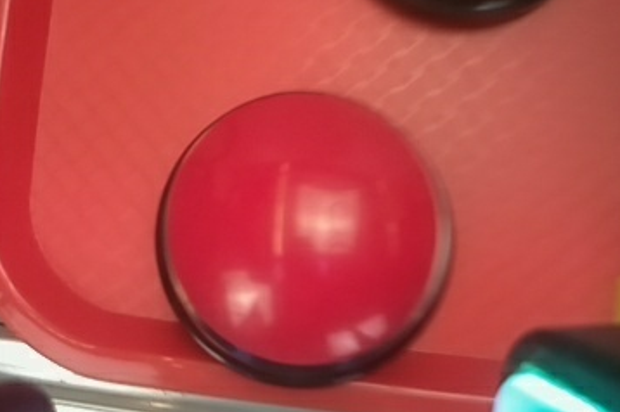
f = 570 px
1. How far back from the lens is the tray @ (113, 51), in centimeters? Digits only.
18.2
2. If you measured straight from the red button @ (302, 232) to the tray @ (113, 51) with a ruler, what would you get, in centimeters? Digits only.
9.2
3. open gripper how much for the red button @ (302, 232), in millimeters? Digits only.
74
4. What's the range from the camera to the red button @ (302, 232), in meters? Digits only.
0.141
